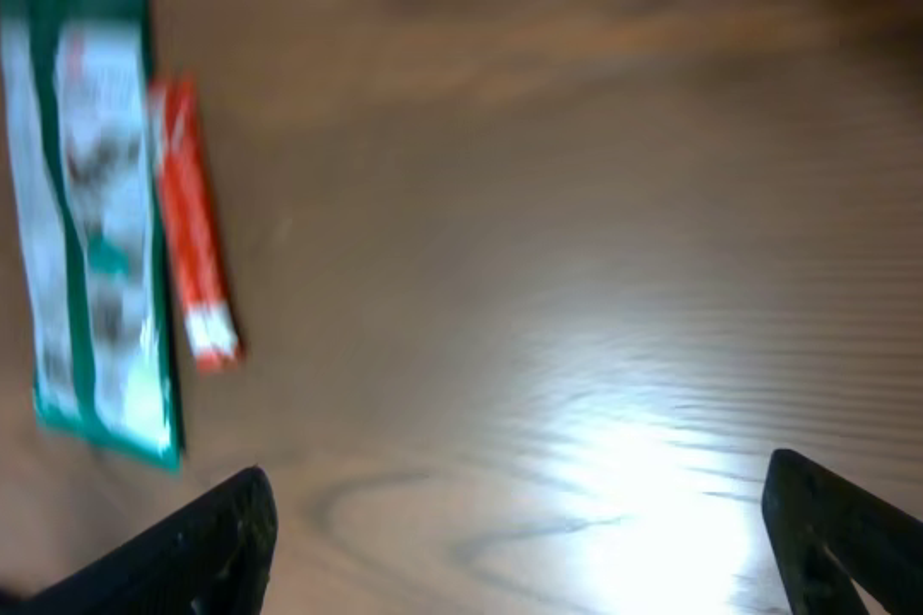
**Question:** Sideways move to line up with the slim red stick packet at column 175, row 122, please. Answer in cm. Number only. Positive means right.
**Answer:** -17.9

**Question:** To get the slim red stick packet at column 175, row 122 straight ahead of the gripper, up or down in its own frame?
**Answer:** up

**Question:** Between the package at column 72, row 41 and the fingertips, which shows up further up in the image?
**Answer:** the package at column 72, row 41

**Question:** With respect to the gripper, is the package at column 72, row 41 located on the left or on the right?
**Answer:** left

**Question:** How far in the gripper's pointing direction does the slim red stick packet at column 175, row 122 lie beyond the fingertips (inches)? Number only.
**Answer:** 9.3

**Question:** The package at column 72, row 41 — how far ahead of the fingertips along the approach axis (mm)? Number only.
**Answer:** 267

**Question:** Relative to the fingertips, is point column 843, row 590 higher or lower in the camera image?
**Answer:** lower

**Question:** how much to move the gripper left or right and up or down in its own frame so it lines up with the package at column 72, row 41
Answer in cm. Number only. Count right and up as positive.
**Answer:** [-24.5, 7.8]

